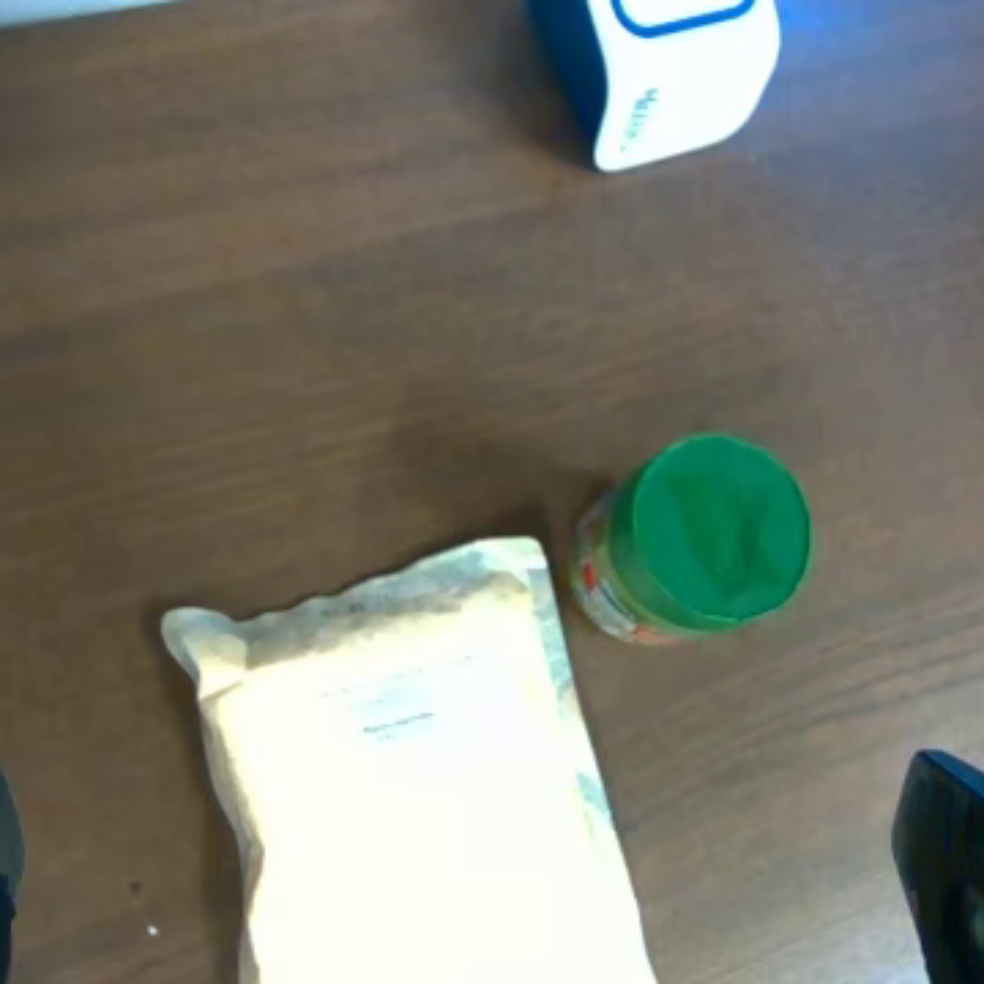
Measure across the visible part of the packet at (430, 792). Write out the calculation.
True size ≈ 13.4 cm
Endpoints: (236, 836), (591, 756)
Apparent size = √((591 − 236)² + (836 − 756)²) = 364 px
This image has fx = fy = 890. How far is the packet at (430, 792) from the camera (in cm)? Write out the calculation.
Depth = focal length × true size / apparent size = 890 × 13.4 / 364 = 32.8 cm
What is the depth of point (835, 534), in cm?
39.9
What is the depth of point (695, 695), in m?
0.369
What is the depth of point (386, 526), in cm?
36.8
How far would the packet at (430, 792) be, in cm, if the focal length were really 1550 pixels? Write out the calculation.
Depth = focal length × true size / apparent size = 1550 × 13.4 / 364 = 57.1 cm
